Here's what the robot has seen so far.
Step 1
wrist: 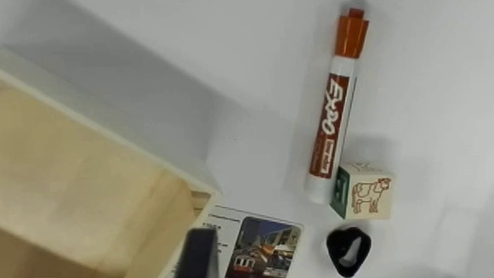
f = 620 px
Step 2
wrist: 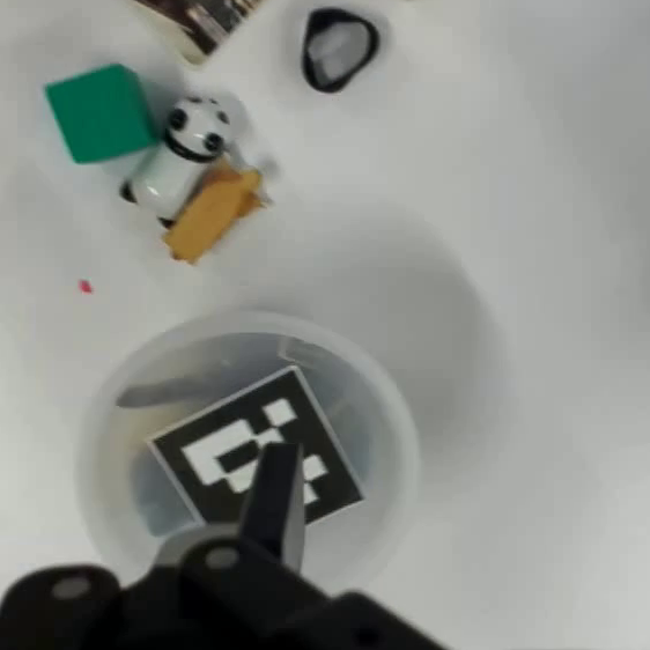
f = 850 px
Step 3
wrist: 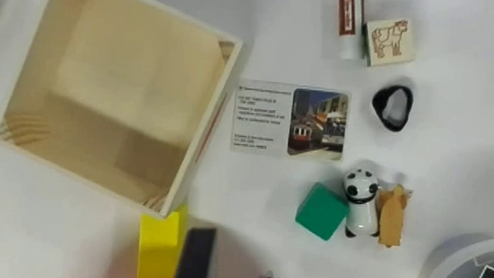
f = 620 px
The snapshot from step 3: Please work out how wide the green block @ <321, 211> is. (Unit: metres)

Best guess: 0.032 m.

